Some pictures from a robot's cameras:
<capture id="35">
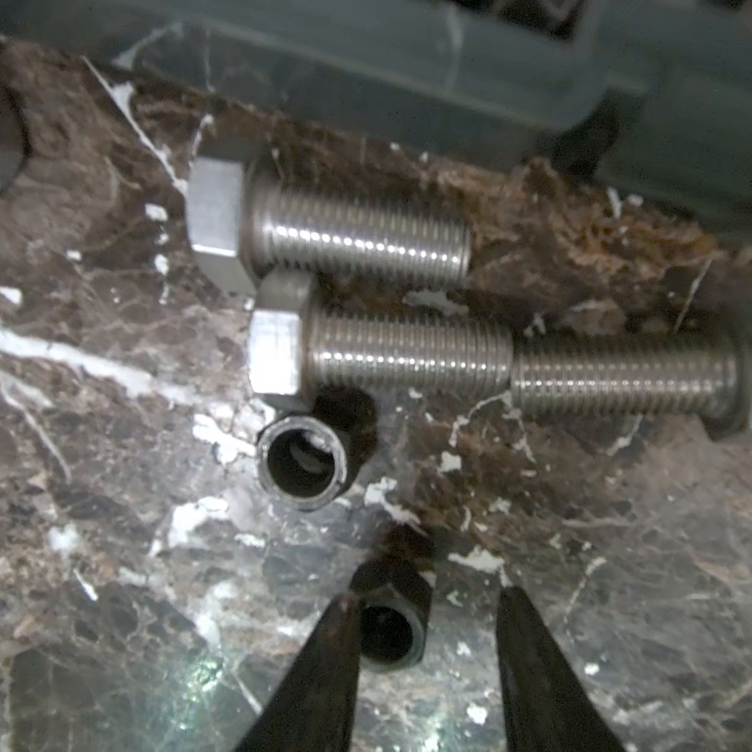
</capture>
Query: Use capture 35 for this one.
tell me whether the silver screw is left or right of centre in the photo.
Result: Left.
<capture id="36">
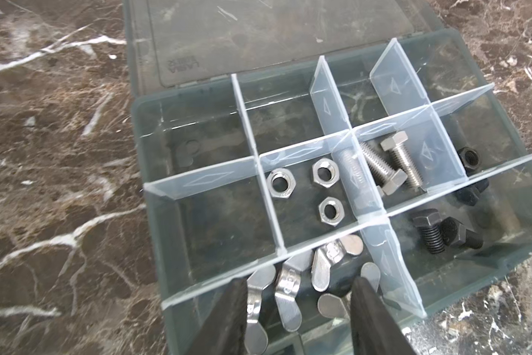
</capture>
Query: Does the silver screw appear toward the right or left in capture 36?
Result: Right.
